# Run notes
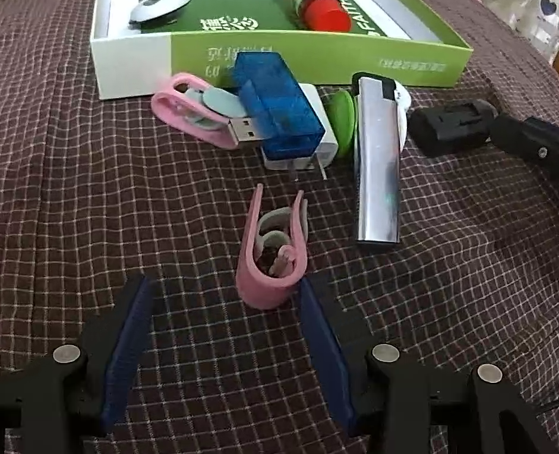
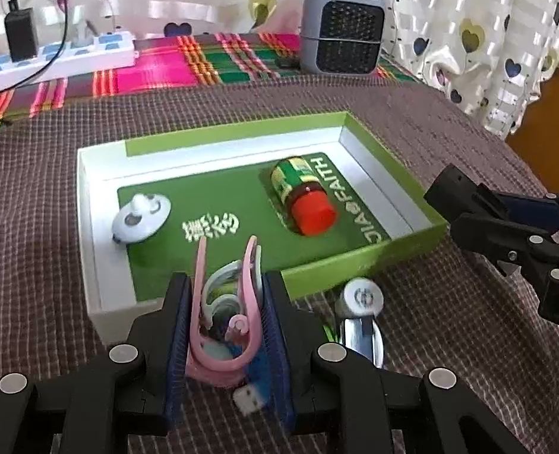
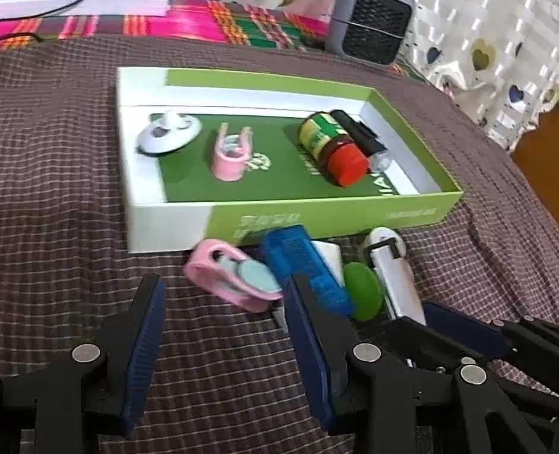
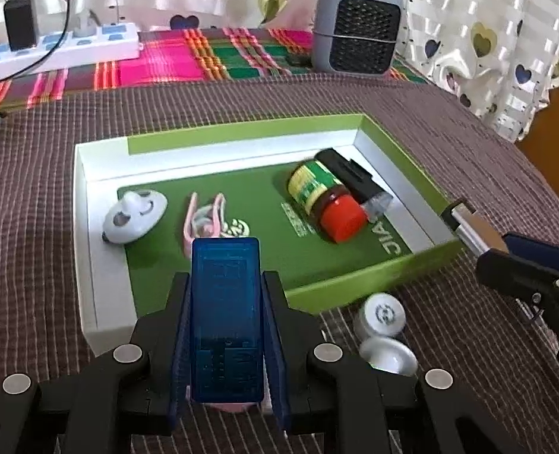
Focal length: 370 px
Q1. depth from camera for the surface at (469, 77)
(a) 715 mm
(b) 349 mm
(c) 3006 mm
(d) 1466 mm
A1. a

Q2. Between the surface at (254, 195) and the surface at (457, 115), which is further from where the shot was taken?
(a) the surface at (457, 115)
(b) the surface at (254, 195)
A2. a

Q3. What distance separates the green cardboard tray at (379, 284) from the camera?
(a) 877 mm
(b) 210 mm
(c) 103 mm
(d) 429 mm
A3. b

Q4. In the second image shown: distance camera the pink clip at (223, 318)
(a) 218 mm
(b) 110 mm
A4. b

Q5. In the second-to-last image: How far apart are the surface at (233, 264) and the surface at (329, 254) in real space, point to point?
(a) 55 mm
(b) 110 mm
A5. a

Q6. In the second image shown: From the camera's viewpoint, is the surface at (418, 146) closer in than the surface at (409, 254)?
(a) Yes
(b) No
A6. b

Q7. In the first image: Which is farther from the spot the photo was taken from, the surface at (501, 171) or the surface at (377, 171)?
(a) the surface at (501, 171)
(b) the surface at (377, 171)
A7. a

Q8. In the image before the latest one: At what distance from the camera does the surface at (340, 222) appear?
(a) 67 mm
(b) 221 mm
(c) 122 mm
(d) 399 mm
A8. b

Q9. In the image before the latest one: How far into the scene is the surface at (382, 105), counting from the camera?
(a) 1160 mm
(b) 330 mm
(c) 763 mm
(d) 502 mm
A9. b

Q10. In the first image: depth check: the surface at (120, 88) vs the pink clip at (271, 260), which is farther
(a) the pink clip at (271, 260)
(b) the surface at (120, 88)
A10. b

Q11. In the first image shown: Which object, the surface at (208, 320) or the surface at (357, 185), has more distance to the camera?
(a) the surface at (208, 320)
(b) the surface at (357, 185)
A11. b

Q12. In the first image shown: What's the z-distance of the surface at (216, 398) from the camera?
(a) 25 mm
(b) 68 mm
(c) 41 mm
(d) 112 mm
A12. d

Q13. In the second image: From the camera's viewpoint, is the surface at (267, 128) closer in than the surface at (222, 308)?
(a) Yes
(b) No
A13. b

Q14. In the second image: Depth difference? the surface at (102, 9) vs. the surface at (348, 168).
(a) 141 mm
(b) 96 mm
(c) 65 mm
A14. b

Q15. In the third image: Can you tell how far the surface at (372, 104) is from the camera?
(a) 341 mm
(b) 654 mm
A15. a

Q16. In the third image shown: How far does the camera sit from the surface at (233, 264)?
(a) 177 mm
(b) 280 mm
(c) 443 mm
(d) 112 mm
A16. a

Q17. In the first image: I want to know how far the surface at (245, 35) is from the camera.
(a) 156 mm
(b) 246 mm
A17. a

